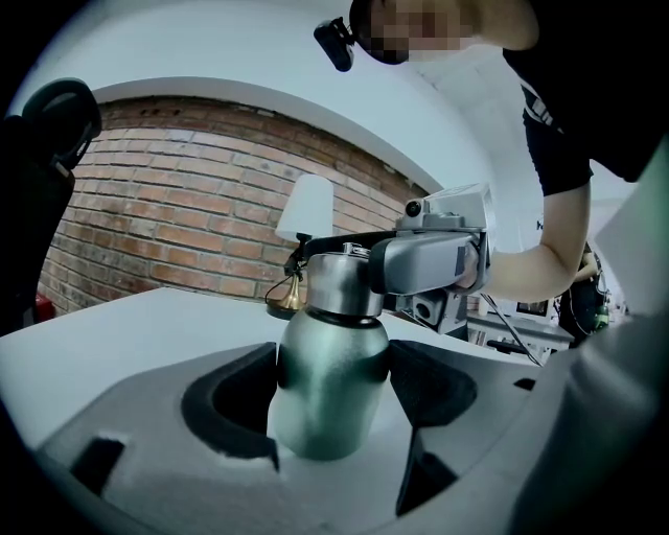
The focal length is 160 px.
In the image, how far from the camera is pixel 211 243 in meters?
0.403

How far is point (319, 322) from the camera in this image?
70 millimetres

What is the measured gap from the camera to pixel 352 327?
0.229ft

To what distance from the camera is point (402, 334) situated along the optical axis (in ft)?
1.286

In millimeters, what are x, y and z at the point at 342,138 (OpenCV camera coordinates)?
(32, -538, 553)

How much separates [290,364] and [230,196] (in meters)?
0.540

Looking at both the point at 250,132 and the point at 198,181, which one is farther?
the point at 250,132

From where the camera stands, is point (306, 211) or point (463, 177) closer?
point (306, 211)

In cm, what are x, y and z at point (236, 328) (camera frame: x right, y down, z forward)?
(-18.5, 11.7, 26.1)

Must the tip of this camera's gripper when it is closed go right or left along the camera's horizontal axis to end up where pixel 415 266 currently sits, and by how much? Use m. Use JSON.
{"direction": "right", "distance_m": 0.029}

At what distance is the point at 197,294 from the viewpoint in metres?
0.372

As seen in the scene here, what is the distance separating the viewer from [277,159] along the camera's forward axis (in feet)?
1.577

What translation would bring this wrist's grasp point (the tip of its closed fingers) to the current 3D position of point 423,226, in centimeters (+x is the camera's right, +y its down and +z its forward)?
(8.2, -9.5, 3.5)

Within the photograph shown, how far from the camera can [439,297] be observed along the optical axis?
0.132 meters

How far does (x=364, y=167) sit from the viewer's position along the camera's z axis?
64.1 centimetres

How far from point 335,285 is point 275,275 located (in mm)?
461

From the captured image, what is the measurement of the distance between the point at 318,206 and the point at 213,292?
1.303 feet

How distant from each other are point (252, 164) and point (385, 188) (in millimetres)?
578

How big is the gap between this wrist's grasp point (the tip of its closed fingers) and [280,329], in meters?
0.239

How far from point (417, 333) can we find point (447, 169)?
3.150 feet

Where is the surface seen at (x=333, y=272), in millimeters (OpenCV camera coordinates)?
(0, 2, 72)

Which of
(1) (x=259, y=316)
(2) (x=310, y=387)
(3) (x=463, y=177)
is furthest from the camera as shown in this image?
(3) (x=463, y=177)

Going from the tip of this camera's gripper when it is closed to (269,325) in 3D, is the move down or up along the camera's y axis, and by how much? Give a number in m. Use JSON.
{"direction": "down", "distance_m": 0.071}

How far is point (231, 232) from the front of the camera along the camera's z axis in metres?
0.429

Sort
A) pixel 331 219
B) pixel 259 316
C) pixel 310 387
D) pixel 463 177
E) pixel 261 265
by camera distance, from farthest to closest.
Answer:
pixel 463 177 > pixel 261 265 > pixel 331 219 > pixel 259 316 > pixel 310 387

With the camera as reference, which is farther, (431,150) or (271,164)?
(431,150)

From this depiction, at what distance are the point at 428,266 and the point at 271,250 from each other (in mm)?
485
